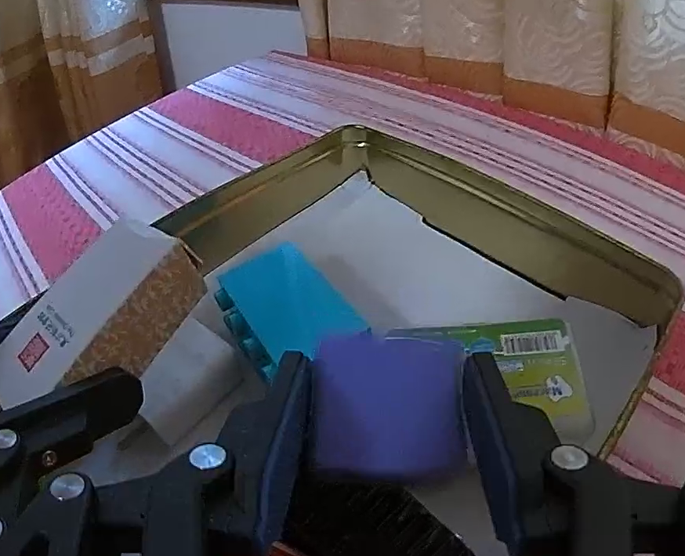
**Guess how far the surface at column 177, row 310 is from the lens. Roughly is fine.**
Its depth is about 14cm.

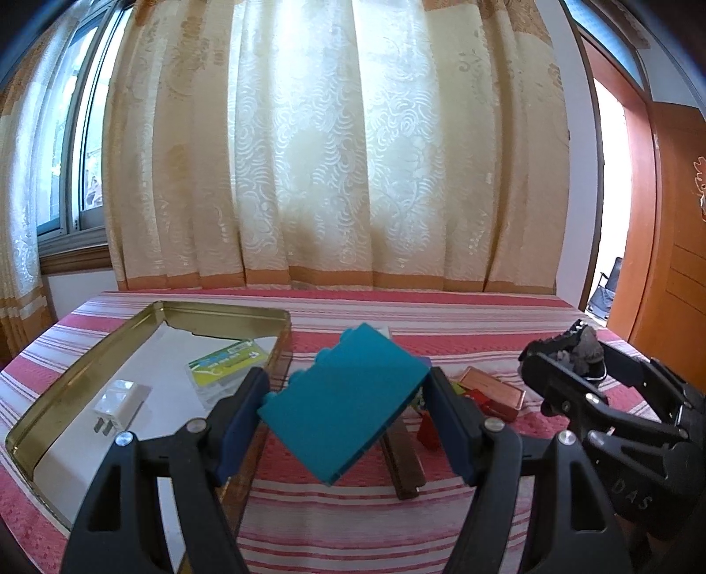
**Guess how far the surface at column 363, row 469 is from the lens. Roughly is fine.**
Its depth is about 17cm.

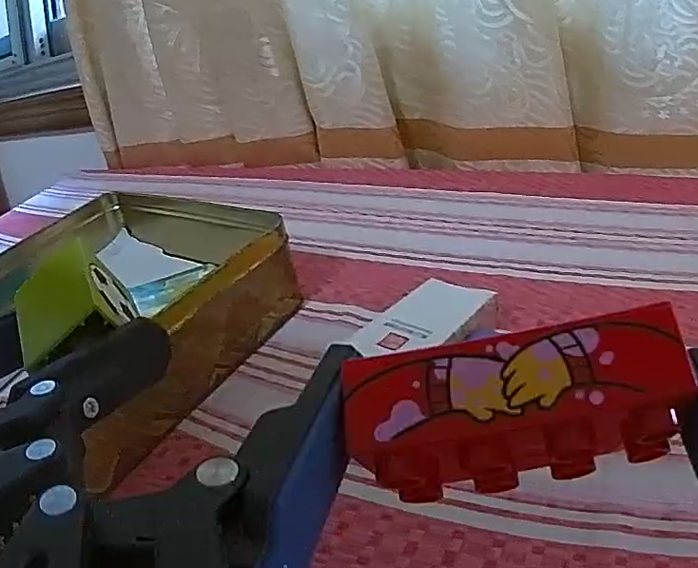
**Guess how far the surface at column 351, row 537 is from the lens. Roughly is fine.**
Its depth is about 20cm.

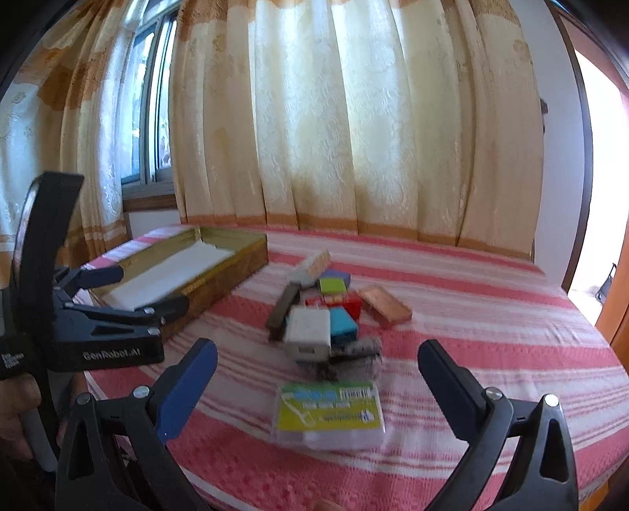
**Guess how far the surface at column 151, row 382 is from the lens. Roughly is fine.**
Its depth is about 18cm.

